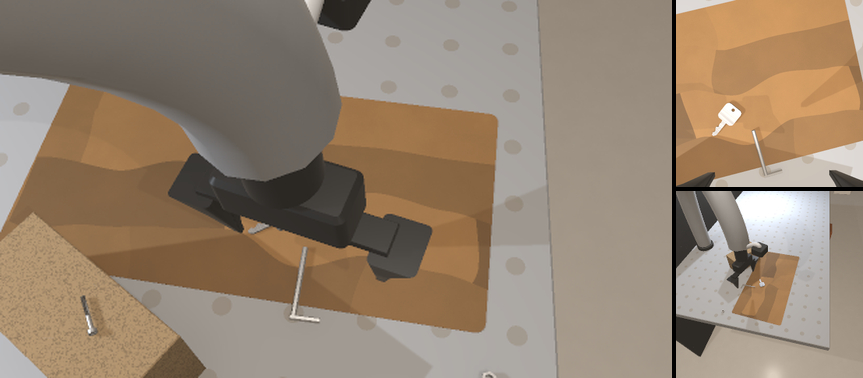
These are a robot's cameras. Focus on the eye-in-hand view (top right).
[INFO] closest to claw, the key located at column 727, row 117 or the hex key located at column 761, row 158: the hex key
